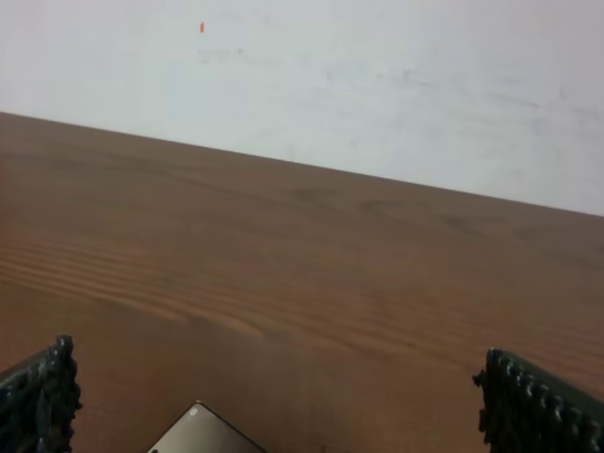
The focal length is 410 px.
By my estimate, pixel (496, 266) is 460 mm from the camera.
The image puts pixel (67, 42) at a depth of 563 mm.
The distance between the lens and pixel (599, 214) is 630 mm.
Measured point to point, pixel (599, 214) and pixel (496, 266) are 298 mm apart.
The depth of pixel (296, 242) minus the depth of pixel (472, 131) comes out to -142 mm.
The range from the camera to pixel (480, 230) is 525 mm.
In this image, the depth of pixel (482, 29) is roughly 514 mm.
